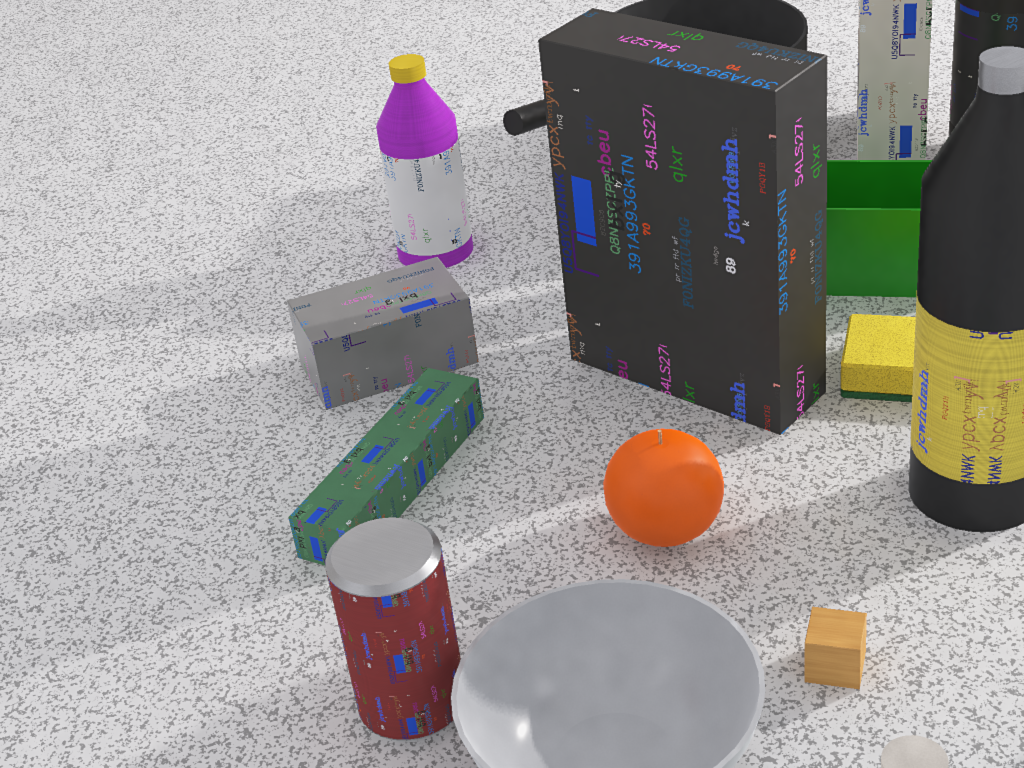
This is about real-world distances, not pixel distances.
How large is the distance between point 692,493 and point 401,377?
31.3 centimetres

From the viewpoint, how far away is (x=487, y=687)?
35.91 inches

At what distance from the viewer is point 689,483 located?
1.01m

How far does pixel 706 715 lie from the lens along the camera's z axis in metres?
0.91

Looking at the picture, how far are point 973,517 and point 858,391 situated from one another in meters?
0.17

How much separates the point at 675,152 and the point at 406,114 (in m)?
0.33

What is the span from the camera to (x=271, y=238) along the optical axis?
1.47m

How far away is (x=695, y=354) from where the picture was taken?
115.6 cm

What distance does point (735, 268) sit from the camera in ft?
3.57

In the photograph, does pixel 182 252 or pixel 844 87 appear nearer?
pixel 182 252

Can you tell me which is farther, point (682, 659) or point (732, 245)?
point (732, 245)

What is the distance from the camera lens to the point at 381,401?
4.043 feet

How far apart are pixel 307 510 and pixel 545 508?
0.16 meters

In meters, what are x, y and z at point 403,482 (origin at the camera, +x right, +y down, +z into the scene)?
(-0.075, 0.069, 1.106)

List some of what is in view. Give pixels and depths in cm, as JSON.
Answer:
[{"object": "bottle", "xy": [423, 169], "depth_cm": 133.6}, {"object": "box", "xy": [383, 331], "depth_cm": 121.4}]

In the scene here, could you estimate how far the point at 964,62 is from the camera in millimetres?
1378

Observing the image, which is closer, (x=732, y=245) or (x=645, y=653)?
(x=645, y=653)

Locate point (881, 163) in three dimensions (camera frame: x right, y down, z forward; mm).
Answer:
(302, -180, 1300)
